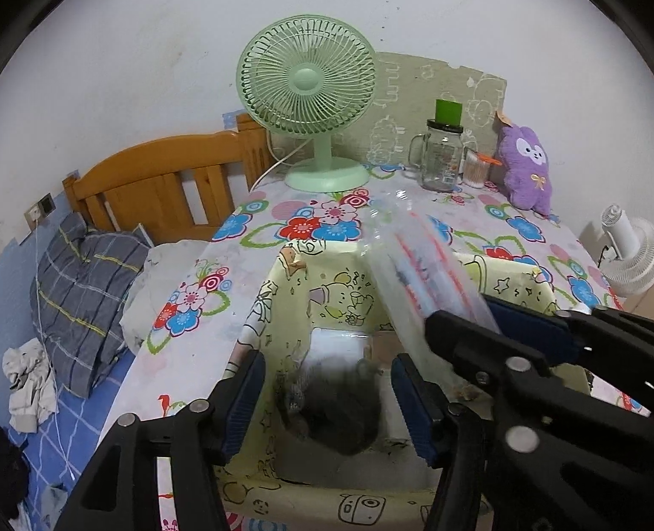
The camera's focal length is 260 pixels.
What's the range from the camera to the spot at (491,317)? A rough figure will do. 9 centimeters
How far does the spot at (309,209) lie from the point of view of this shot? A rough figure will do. 42 centimeters
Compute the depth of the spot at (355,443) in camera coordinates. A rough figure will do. 15 centimeters
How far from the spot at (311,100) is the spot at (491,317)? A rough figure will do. 37 centimeters
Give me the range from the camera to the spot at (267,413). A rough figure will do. 12 centimeters
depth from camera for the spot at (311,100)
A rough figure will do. 33 centimeters
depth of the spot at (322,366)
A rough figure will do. 20 centimeters
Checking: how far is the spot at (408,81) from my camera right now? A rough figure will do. 46 centimeters
